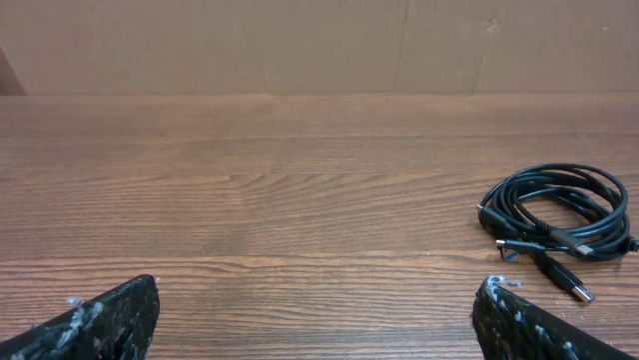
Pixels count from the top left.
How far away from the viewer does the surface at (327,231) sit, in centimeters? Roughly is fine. The surface at (327,231) sits about 31 centimeters away.
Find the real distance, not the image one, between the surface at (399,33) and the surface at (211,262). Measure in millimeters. Approximately 467 millimeters.
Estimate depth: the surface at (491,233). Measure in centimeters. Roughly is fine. Looks like 31 centimeters.
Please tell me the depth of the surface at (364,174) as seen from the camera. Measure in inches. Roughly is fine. Approximately 15 inches.
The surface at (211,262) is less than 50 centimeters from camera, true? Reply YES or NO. YES
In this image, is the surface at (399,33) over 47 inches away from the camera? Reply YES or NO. NO
